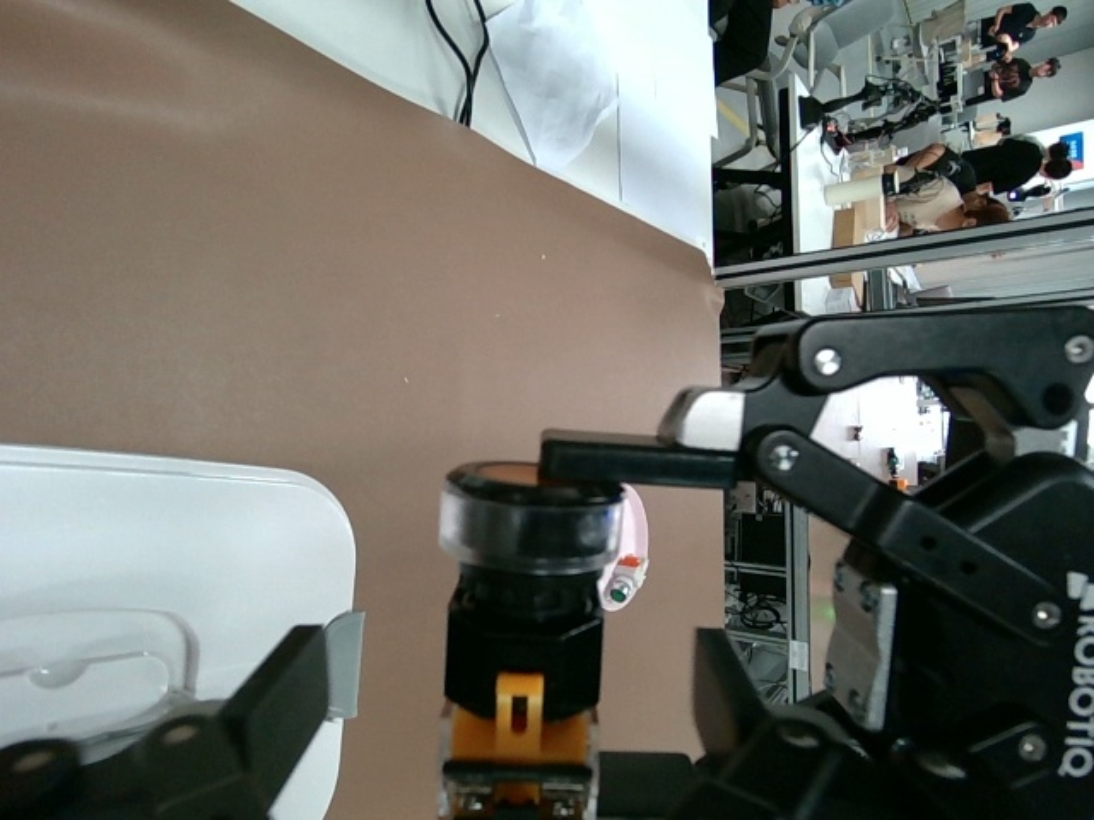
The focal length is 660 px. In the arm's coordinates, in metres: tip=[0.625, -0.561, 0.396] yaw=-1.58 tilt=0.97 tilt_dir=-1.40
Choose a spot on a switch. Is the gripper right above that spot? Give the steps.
Switch: at (522, 634)
Spot straight below the gripper: (100, 579)
Offset right in the picture ≈ -0.035 m (as if seen from straight overhead; perspective puts the point's pixel right of the landing spot)
Offset up in the picture ≈ 0.021 m (as if seen from straight overhead; perspective puts the point's pixel below the landing spot)
Picture right, in the arm's axes = (cos(yaw), sin(yaw)) = (cos(-1.58), sin(-1.58)) = (-0.009, -1.000)
Picture up, in the arm's axes = (-sin(yaw), cos(yaw)) = (1.000, -0.009)
Move = offset right × picture right + offset up × picture up = -0.035 × (-0.009, -1.000) + 0.021 × (1.000, -0.009) = (0.021, 0.035) m
New position = tip + move = (0.625, -0.561) + (0.021, 0.035) = (0.646, -0.526) m
Length of the move = √(0.021² + 0.035²) = 0.041 m
Lined up (within 0.02 m)? 0.041 ≥ 0.02, so no
